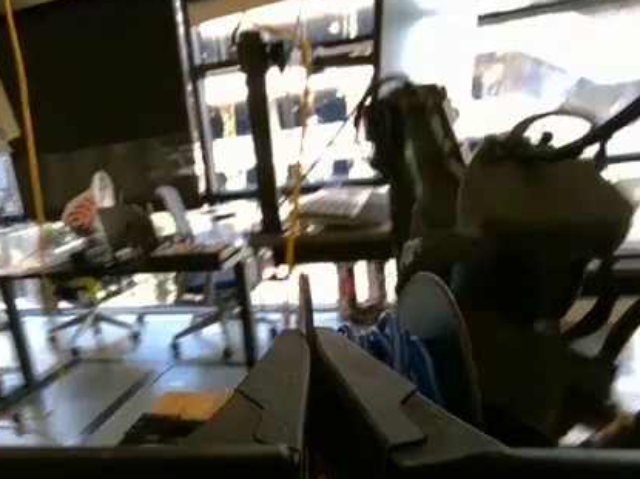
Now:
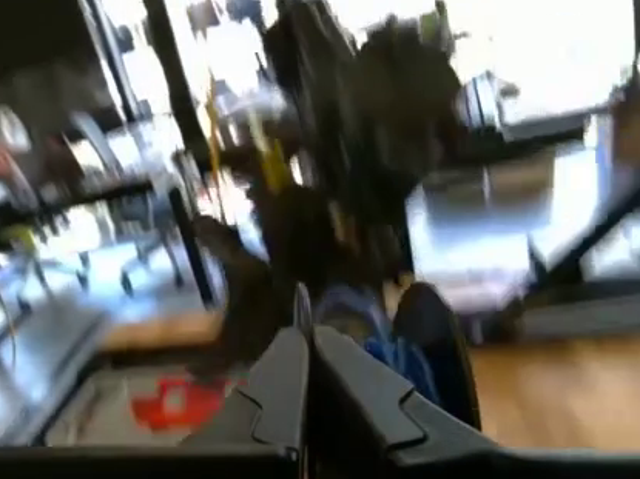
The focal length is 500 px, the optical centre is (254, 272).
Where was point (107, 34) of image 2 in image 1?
[203, 120]
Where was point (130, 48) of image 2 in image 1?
[219, 136]
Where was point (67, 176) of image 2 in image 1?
[142, 239]
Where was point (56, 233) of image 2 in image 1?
[120, 291]
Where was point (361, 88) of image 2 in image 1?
moved
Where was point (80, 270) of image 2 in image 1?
[135, 329]
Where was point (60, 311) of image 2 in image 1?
[108, 365]
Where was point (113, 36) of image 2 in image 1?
[208, 122]
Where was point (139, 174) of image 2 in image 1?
[209, 244]
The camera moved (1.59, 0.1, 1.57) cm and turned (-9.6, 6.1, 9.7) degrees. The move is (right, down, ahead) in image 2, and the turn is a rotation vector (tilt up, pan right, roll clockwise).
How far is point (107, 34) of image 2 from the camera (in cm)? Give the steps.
Match in image 1: (203, 120)
Lens distortion: small
Corrected for the turn = (203, 120) rotated by (9.6, -6.1, -9.7) degrees = (108, 36)
Parallax in y = 36 − 34 = 2 px, too small to triangulate
Depth ≈ 288.6 cm
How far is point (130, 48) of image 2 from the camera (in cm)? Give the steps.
Match in image 1: (219, 136)
Lens distortion: small
Corrected for the turn = (219, 136) rotated by (9.6, -6.1, -9.7) degrees = (129, 51)
Parallax in y = 51 − 48 = 3 px, too small to triangulate
Depth ≈ 292.1 cm
